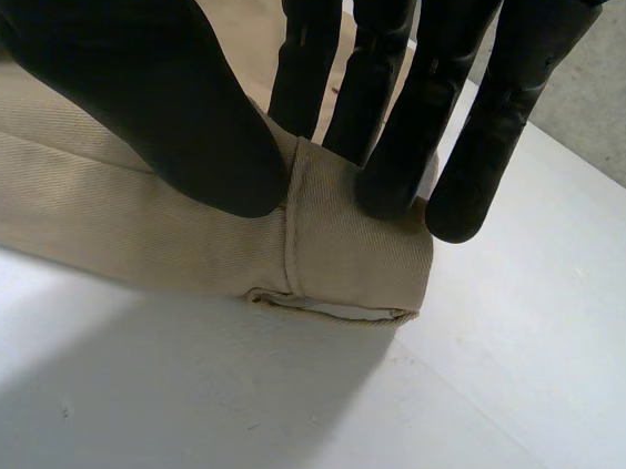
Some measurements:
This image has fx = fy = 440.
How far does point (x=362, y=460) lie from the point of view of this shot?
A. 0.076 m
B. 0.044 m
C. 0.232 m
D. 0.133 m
D.
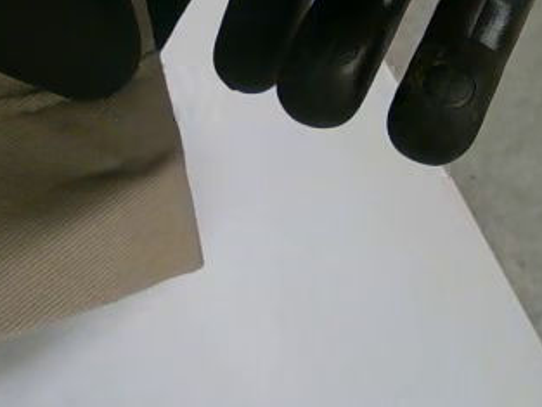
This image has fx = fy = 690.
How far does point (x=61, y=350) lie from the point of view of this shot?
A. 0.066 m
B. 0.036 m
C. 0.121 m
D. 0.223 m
D.
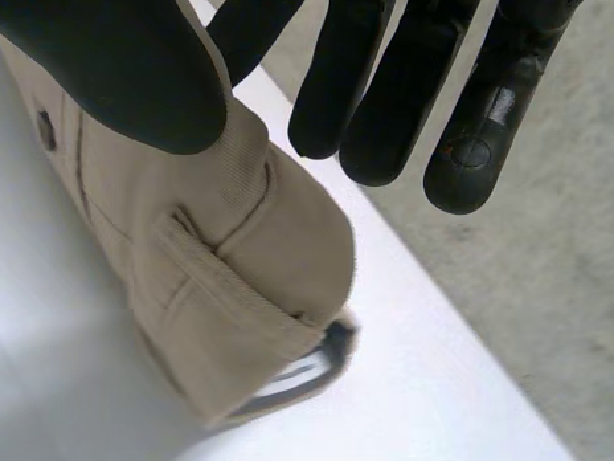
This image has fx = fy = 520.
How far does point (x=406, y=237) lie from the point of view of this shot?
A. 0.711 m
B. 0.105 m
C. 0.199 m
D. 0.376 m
A.
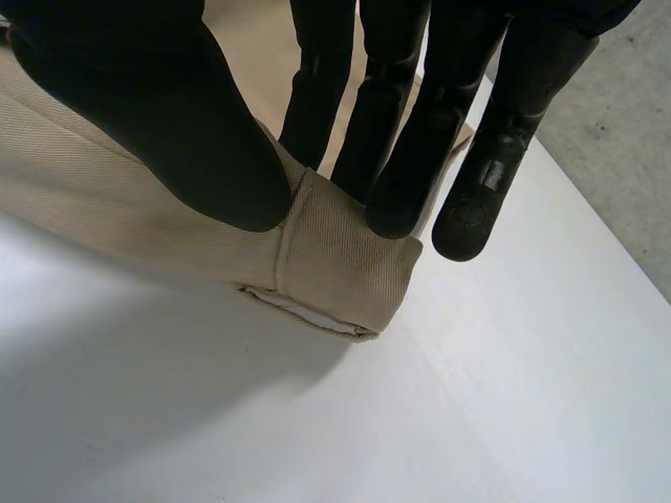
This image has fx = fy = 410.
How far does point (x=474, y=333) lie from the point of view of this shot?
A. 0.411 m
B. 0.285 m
B.
